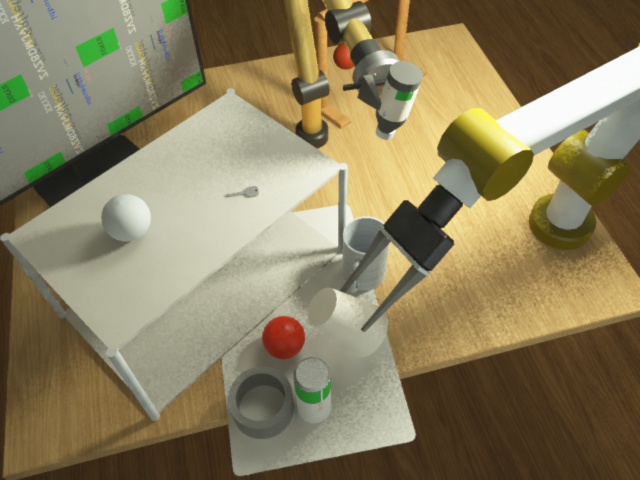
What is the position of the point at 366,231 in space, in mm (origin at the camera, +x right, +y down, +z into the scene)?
(83, -15, 1068)

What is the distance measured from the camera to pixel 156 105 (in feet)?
4.10

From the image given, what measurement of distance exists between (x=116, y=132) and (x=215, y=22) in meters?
1.85

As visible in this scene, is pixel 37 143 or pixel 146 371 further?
pixel 37 143

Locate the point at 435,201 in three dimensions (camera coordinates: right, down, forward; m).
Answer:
(0.161, -0.054, 0.835)

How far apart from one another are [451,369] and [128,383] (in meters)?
1.19

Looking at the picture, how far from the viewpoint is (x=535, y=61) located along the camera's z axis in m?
2.66

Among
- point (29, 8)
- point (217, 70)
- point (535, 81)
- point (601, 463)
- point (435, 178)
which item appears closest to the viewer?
point (435, 178)

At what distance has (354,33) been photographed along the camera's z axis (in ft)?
3.15

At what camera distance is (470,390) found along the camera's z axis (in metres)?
1.76

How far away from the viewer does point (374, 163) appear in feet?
4.17

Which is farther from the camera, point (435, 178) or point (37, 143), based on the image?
point (37, 143)

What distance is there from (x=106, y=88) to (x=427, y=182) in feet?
2.15

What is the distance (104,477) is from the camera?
1634mm

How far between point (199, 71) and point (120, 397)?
0.69 metres

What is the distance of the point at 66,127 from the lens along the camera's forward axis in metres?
1.12

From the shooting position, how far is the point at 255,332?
1.04 metres

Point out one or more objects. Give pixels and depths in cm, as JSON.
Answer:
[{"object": "ball", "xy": [342, 57], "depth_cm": 128.8}, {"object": "bottle", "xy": [397, 97], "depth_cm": 86.7}]
